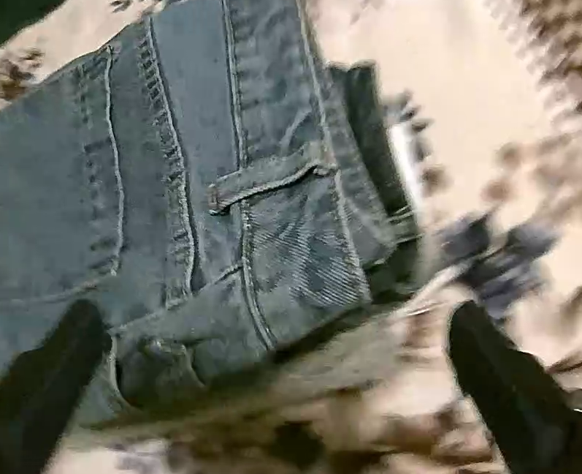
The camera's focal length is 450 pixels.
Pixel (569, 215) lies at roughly 14 in from the camera.
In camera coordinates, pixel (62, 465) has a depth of 17 in.
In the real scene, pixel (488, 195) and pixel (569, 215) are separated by 3 in, point to point.
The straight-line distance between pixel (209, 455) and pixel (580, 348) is 14 in.
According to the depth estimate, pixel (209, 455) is 16 in from the camera.
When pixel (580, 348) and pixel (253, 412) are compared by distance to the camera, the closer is pixel (580, 348).
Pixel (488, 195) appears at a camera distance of 15 in.
